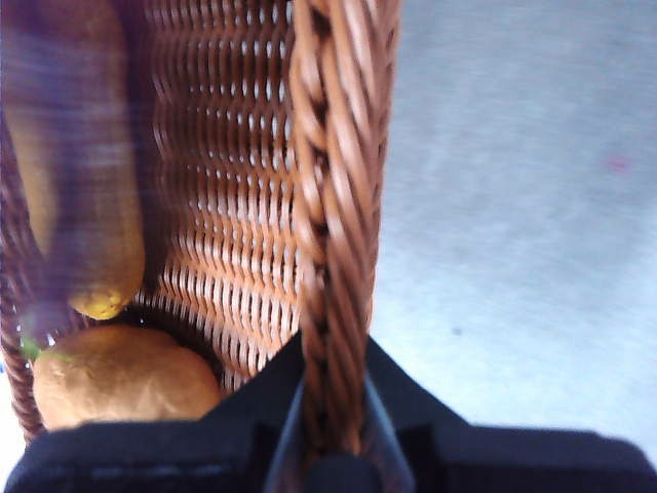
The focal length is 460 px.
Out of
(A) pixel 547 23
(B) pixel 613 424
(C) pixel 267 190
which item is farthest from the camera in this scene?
(B) pixel 613 424

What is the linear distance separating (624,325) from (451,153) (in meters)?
0.142

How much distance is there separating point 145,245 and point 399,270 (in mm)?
167

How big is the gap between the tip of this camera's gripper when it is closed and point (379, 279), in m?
0.192

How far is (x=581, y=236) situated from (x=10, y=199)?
286 millimetres

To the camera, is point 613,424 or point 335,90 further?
point 613,424

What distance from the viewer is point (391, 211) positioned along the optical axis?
0.312 meters

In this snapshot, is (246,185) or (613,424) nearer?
(246,185)

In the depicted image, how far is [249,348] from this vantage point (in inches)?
7.52

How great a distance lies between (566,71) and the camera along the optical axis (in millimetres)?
258

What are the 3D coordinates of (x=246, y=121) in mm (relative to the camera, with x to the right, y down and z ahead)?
(-35, -48, 179)

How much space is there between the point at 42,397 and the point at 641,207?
30.6 cm

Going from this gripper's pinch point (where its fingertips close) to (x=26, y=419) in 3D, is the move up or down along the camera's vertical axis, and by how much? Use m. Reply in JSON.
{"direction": "down", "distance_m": 0.054}

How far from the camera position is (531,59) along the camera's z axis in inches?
10.39

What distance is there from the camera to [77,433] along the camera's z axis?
5.5 centimetres

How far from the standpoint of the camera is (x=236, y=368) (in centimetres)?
19.6

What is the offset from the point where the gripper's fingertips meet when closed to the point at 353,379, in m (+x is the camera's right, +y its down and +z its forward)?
(0.004, 0.002, -0.037)

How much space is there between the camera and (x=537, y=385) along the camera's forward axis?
11.54 inches

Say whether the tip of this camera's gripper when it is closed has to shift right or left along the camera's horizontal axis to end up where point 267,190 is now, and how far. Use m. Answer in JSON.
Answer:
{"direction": "left", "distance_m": 0.027}

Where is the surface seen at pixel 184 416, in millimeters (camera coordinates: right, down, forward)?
(-59, 66, 180)

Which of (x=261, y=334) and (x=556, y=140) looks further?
(x=556, y=140)

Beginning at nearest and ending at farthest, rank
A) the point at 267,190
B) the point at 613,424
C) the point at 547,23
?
the point at 267,190 → the point at 547,23 → the point at 613,424

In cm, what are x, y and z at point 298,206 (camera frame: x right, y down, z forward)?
(-0.8, -0.8, 9.5)

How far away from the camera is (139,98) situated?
0.201 m

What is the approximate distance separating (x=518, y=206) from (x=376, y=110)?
0.219 meters

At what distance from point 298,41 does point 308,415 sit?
0.071m

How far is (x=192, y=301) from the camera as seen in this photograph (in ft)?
0.679
